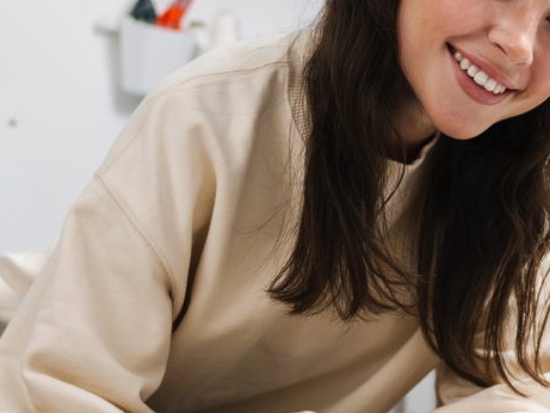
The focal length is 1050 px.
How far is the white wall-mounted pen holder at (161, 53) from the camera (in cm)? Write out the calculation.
Edges: (117, 52), (197, 52)
Physical size ≈ 14.4 cm
Size in pixels = 197 - 117 = 80 px
Distance = focal length · physical size / size in pixels = 1050 · 14.4 / 80 = 189.0 cm
